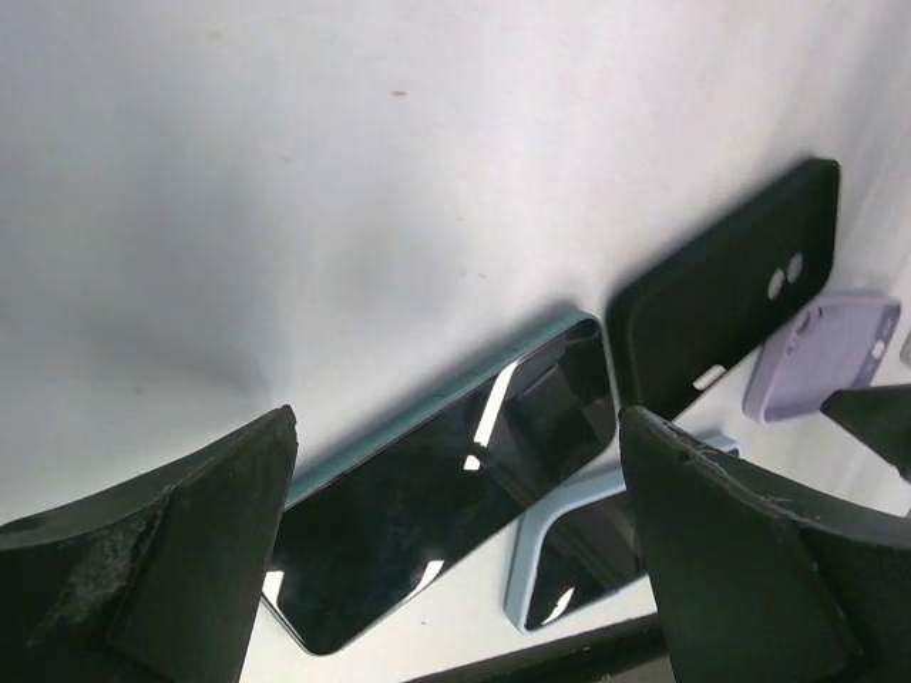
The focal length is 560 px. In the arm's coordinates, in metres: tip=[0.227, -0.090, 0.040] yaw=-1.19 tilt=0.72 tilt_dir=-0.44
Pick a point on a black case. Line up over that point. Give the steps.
Black case: pixel (693, 316)
Where the gripper would land: (396, 367)
Gap right in the image ≈ 0.147 m
Gap up in the image ≈ -0.012 m (measured in the arm's xy plane; from this camera angle, the point appears above the landing spot)
Image right, in the arm's axes = (cos(yaw), sin(yaw)) = (cos(-1.19), sin(-1.19)) = (0.372, -0.928)
Image up, in the arm's axes = (-sin(yaw), cos(yaw)) = (0.928, 0.372)
Move = gap right × image right + gap up × image up = 0.147 × (0.372, -0.928) + (-0.012) × (0.928, 0.372) = (0.044, -0.141) m
Goal = tip + move = (0.227, -0.090) + (0.044, -0.141) = (0.271, -0.231) m
Length of the move = √(0.044² + (-0.141)²) = 0.148 m
Lined up already (within 0.02 m)? 0.148 ≥ 0.02, so no
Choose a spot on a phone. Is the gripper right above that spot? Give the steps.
Phone: pixel (372, 532)
Where the gripper would land: (396, 367)
Gap right in the image ≈ -0.016 m
Gap up in the image ≈ -0.055 m
Image right, in the arm's axes = (cos(yaw), sin(yaw)) = (cos(-1.19), sin(-1.19)) = (0.372, -0.928)
Image up, in the arm's axes = (-sin(yaw), cos(yaw)) = (0.928, 0.372)
Move = gap right × image right + gap up × image up = -0.016 × (0.372, -0.928) + (-0.055) × (0.928, 0.372) = (-0.057, -0.006) m
Goal = tip + move = (0.227, -0.090) + (-0.057, -0.006) = (0.170, -0.096) m
Length of the move = √((-0.057)² + (-0.006)²) = 0.057 m
Lined up (within 0.02 m)? 0.057 ≥ 0.02, so no
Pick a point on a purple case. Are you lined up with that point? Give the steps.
Purple case: pixel (830, 349)
Where the gripper would land: (396, 367)
Gap right in the image ≈ 0.309 m
Gap up in the image ≈ -0.071 m (measured in the arm's xy plane; from this camera angle, the point appears above the landing spot)
Image right, in the arm's axes = (cos(yaw), sin(yaw)) = (cos(-1.19), sin(-1.19)) = (0.372, -0.928)
Image up, in the arm's axes = (-sin(yaw), cos(yaw)) = (0.928, 0.372)
Move = gap right × image right + gap up × image up = 0.309 × (0.372, -0.928) + (-0.071) × (0.928, 0.372) = (0.049, -0.313) m
Goal = tip + move = (0.227, -0.090) + (0.049, -0.313) = (0.276, -0.403) m
Length of the move = √(0.049² + (-0.313)²) = 0.317 m
Lined up (within 0.02 m)? 0.317 ≥ 0.02, so no
